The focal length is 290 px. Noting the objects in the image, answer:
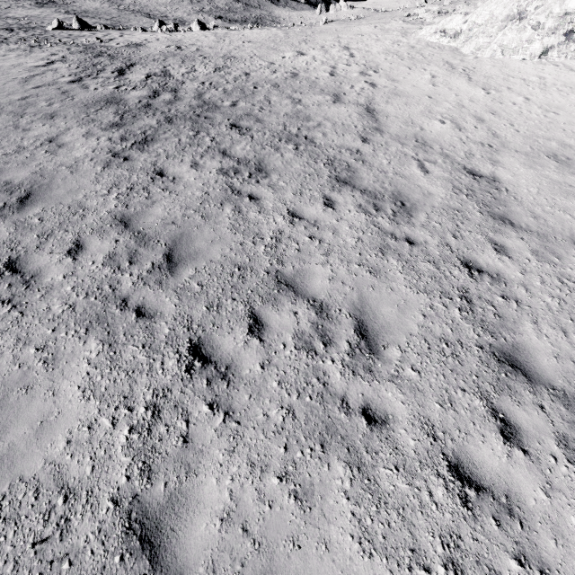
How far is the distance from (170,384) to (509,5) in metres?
22.7

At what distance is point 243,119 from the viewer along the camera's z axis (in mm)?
11070

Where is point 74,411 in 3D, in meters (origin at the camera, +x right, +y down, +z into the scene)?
(-2.94, 1.71, 3.96)

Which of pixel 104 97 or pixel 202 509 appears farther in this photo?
pixel 104 97

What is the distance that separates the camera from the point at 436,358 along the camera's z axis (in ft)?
15.9

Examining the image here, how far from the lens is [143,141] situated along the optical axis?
9258mm

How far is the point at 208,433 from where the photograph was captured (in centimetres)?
392

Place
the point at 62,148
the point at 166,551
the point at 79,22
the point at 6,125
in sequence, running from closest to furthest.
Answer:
the point at 166,551 < the point at 62,148 < the point at 6,125 < the point at 79,22

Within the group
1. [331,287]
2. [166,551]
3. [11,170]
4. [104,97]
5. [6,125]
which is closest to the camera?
[166,551]

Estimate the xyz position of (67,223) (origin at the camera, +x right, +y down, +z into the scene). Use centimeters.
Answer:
(-488, -143, 639)

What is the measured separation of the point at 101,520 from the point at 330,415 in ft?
9.87

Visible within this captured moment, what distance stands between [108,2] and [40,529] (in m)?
114

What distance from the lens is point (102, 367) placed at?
436 cm

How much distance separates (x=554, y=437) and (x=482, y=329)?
181 cm

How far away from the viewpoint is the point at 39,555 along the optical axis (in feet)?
10.1

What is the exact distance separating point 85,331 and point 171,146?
6848mm

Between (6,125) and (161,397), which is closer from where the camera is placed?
(161,397)

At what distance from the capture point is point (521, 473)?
3.88 meters

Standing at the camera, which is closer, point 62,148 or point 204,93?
point 62,148

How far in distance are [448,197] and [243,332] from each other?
675cm

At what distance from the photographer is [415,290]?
18.9 ft

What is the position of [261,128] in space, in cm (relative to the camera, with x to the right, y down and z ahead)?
(-93, -578, 1048)

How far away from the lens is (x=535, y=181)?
834 centimetres
